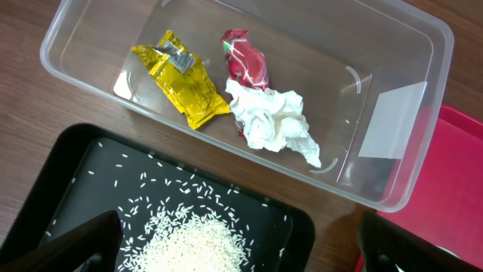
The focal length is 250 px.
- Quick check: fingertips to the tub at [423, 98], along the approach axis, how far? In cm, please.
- 15.0 centimeters
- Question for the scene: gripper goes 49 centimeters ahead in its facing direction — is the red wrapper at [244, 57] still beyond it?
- no
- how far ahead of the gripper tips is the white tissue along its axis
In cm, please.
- 15.6 centimeters
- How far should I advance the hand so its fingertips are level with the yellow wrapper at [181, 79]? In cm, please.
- 17.3 centimeters
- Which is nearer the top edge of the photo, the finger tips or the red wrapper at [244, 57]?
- the red wrapper at [244, 57]
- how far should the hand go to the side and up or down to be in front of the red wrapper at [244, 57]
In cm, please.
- right: 0.3 centimeters, up: 3.4 centimeters
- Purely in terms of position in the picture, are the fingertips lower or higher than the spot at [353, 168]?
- lower
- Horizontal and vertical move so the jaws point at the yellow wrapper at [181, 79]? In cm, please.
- left: 6.0 centimeters, up: 1.6 centimeters
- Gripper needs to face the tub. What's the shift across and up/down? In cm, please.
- right: 17.0 centimeters, up: 0.5 centimeters
